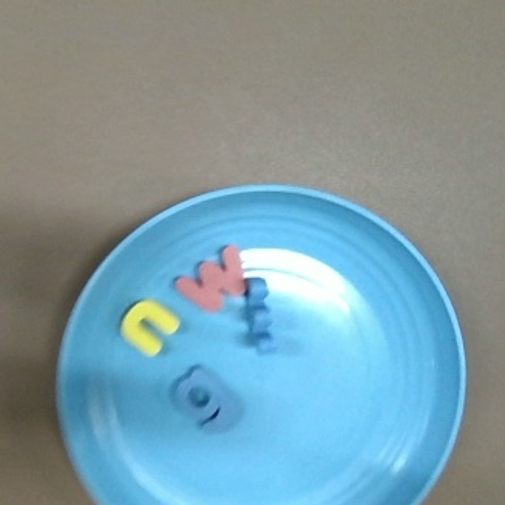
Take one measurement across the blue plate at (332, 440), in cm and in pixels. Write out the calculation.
Actual span ≈ 19.8 cm
Edge pixels: (57, 382), (464, 382)
Span in the image = 464 - 57 = 407 px
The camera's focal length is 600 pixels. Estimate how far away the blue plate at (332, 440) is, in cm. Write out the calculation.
Depth = focal length * actual span / span in the image = 600 * 19.8 / 407 = 29.2 cm
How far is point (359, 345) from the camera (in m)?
0.30
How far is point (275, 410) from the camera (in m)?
0.31
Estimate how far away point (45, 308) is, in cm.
30.3
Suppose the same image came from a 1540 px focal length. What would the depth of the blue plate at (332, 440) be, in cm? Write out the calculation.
Depth = focal length * actual span / span in the image = 1540 * 19.8 / 407 = 74.9 cm
